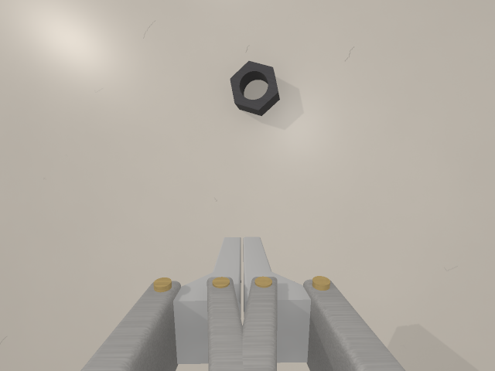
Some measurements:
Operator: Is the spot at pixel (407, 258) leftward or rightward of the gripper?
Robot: Right
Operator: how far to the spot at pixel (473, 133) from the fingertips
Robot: 14.5 cm
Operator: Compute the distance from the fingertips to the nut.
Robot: 11.3 cm
